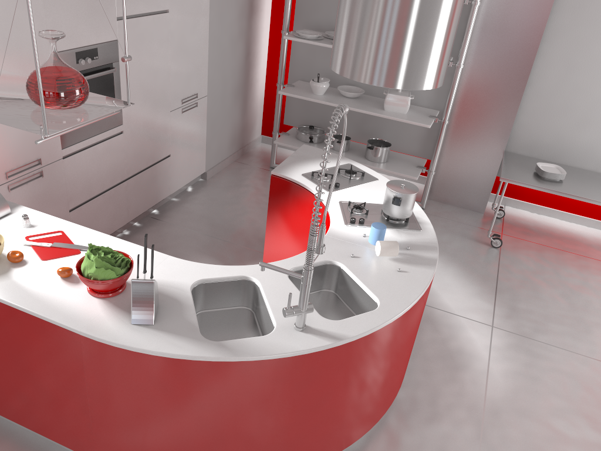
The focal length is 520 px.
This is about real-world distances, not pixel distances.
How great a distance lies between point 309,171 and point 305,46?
2.28 meters

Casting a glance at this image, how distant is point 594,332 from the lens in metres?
3.80

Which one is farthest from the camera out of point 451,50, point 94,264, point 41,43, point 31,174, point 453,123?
point 453,123

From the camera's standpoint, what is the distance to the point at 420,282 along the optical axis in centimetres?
255

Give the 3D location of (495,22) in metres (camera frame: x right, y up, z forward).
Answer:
(1.69, 1.76, 4.52)

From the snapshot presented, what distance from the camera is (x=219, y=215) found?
4.66 metres

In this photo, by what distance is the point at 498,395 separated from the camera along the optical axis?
3156 millimetres

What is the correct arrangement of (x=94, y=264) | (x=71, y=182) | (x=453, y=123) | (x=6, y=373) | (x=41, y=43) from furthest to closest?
(x=453, y=123) > (x=71, y=182) > (x=41, y=43) > (x=6, y=373) > (x=94, y=264)

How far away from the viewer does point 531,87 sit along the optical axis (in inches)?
185

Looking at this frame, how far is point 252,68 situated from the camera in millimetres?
5536

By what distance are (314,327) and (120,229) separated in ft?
8.43

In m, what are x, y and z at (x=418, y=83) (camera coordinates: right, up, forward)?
(0.60, 0.73, 2.67)

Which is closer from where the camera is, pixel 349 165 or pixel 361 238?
pixel 361 238

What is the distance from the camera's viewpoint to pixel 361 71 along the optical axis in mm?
2673

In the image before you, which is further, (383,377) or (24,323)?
(383,377)

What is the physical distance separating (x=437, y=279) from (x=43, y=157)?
9.73 feet

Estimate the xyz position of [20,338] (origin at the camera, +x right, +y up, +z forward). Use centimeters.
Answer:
(-117, -47, 218)

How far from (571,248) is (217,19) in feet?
12.7

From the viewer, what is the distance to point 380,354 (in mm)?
2363

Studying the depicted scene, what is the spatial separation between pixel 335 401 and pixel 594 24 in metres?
3.91

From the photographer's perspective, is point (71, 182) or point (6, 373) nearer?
point (6, 373)

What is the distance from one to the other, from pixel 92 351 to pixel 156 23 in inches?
106

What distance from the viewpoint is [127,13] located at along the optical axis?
11.5 ft
